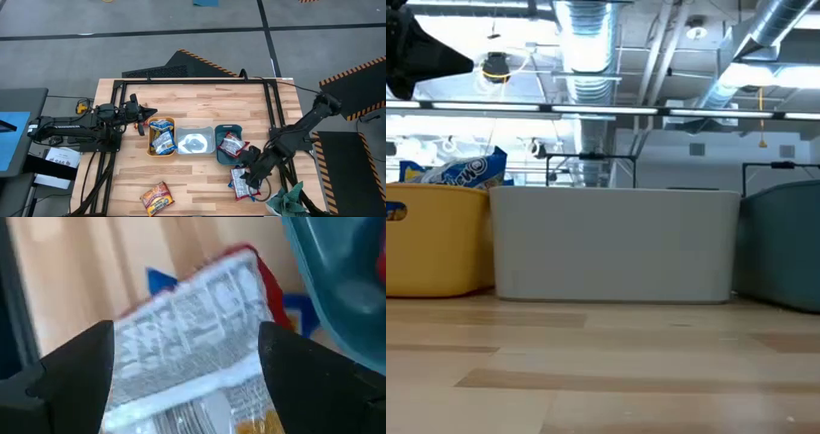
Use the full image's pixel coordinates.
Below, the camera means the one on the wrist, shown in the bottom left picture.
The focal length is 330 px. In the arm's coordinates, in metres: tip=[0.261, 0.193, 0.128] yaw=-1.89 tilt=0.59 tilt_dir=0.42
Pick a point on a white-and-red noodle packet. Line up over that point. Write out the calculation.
White-and-red noodle packet: pixel (190, 347)
Where the gripper would land: (229, 321)
Offset right in the picture: about -0.023 m
Offset up in the picture: about -0.015 m
Picture right, in the arm's axes = (cos(yaw), sin(yaw)) = (cos(-1.89), sin(-1.89)) = (-0.314, -0.949)
Picture up, in the arm's axes = (-sin(yaw), cos(yaw)) = (0.949, -0.314)
Move = offset right * picture right + offset up * picture up = -0.023 * (-0.314, -0.949) + (-0.015) * (0.949, -0.314) = (-0.007, 0.027) m
New position = tip + move = (0.261, 0.193) + (-0.007, 0.027) = (0.254, 0.220) m
Length of the move = sqrt((-0.007)^2 + 0.027^2) = 0.028 m
Lined up already (within 0.02 m)? 0.028 >= 0.02, so no
